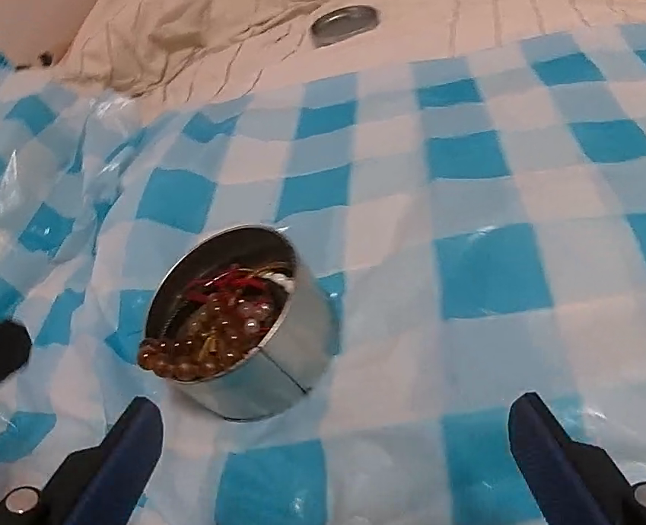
Estimate the distance from the camera to the spot at (421, 270). -> 24.7 cm
How far back from the lens is the round metal tin near (250, 323)? -> 23.9 cm
how far away is the blue-and-white checked plastic sheet near (600, 239) from the camera in this shot -> 21.7 cm
Which is the far one, the spot at (416, 504) or the spot at (230, 8)? -> the spot at (230, 8)
Which is farther from the spot the photo was taken from, the spot at (542, 136) or the spot at (605, 475)? -> the spot at (542, 136)
the spot at (212, 448) further than 10 cm from cam -> yes
How far from the camera would you say the spot at (557, 25) is? -> 45.4 cm
